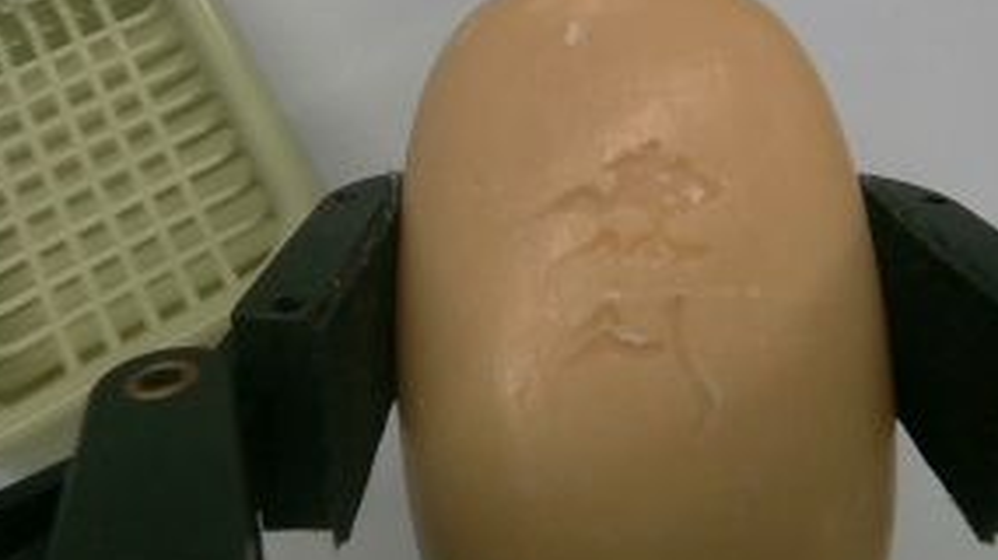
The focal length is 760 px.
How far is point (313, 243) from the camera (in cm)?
7.9
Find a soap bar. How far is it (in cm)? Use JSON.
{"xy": [646, 369], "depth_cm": 7.1}
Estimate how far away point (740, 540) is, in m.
0.068
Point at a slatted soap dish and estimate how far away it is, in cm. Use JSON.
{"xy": [71, 183], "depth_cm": 17.3}
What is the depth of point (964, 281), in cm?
7.2
